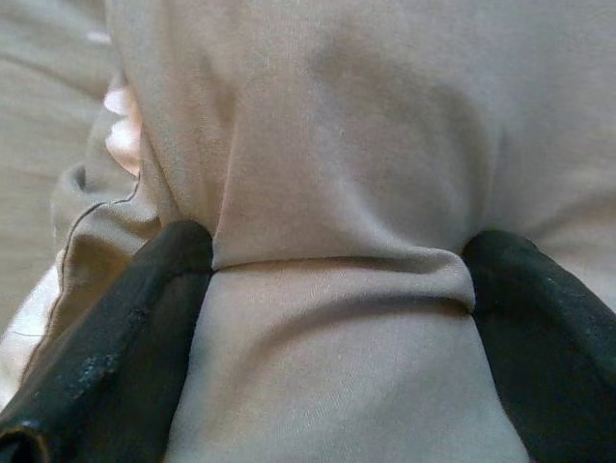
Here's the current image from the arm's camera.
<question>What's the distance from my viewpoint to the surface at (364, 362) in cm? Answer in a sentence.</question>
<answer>Looking through the camera, the surface at (364, 362) is about 7.3 centimetres away.</answer>
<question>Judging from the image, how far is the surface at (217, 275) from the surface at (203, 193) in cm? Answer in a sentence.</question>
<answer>From the surface at (217, 275) to the surface at (203, 193) it is 2.0 centimetres.</answer>
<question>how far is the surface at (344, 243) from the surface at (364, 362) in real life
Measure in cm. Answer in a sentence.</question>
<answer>The distance separating the surface at (364, 362) and the surface at (344, 243) is roughly 2.3 centimetres.</answer>
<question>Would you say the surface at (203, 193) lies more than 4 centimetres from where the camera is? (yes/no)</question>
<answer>yes</answer>
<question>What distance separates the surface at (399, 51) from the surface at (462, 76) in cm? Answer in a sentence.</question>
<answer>The 3D distance between the surface at (399, 51) and the surface at (462, 76) comes to 1.3 centimetres.</answer>
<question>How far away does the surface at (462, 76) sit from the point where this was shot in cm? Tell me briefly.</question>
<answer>The scene depth at the surface at (462, 76) is 7.2 centimetres.</answer>
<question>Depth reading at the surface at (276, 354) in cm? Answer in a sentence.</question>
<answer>The distance between the camera and the surface at (276, 354) comes out to 7.6 centimetres.</answer>
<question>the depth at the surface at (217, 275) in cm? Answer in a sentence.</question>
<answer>Seen from the camera, the surface at (217, 275) lies at a depth of 9.2 centimetres.</answer>
